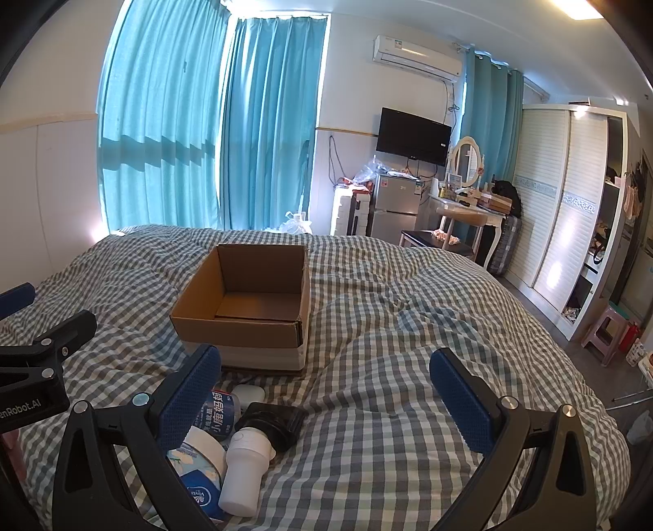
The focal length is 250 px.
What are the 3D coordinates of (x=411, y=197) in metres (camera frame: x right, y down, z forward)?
(0.739, -0.671, 2.026)

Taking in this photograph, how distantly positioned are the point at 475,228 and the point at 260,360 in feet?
9.464

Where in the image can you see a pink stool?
(608, 331)

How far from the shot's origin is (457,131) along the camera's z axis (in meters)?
2.045

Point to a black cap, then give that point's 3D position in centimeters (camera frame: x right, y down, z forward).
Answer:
(271,423), at (-5.9, 15.9, 23.0)

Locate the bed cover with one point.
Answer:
[388, 326]

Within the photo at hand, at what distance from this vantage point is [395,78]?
181.0cm

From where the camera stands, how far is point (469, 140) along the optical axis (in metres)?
1.999

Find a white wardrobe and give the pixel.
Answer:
[559, 204]

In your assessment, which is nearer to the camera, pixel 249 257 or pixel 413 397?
pixel 413 397

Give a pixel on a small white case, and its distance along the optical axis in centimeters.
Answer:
(249,394), 32.0 centimeters

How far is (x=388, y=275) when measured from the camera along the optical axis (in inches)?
25.68

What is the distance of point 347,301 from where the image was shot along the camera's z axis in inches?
20.38

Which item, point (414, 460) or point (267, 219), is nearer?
point (414, 460)

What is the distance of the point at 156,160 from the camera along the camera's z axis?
115.0 centimetres

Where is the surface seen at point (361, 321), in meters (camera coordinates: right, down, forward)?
(0.064, 0.086, 0.453)

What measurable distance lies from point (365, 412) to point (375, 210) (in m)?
1.960

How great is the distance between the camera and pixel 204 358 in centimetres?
8.8

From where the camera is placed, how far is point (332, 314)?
0.481 metres

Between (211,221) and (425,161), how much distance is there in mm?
2183

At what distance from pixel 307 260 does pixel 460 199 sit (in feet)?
7.296

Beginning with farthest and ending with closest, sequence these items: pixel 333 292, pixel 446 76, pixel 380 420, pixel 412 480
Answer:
pixel 446 76 > pixel 333 292 > pixel 380 420 > pixel 412 480
